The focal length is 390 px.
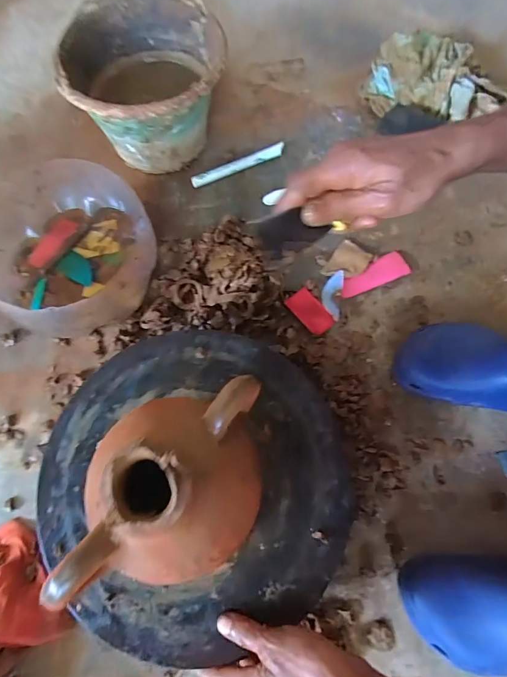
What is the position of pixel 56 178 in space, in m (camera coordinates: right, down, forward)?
(-0.300, -0.242, 0.565)

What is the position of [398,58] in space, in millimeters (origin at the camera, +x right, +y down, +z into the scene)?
(245, -482, 680)

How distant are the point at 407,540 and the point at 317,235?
0.39 meters

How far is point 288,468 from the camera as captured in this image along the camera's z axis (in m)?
0.42

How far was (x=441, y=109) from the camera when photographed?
0.66 meters

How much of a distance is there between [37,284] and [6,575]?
1.253 ft

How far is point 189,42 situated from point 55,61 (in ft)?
0.71

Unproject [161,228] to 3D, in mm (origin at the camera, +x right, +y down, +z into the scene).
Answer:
(-155, -182, 628)

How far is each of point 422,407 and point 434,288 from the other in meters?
0.18

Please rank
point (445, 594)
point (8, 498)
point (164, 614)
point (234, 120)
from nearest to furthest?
point (164, 614) < point (445, 594) < point (8, 498) < point (234, 120)

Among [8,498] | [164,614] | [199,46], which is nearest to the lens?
[164,614]

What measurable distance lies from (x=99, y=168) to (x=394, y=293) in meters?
0.47

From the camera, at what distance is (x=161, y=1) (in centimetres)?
58.7

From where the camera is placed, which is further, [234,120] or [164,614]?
[234,120]

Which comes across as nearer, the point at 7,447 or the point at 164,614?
the point at 164,614

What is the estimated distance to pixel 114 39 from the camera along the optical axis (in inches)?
24.71

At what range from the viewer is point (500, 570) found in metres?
0.44

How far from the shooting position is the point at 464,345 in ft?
1.67

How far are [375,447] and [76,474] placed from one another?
1.209ft

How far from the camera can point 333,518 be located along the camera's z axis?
413 mm

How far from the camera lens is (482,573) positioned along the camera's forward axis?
0.44 m

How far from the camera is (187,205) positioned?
653 millimetres

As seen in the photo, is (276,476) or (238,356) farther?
(238,356)
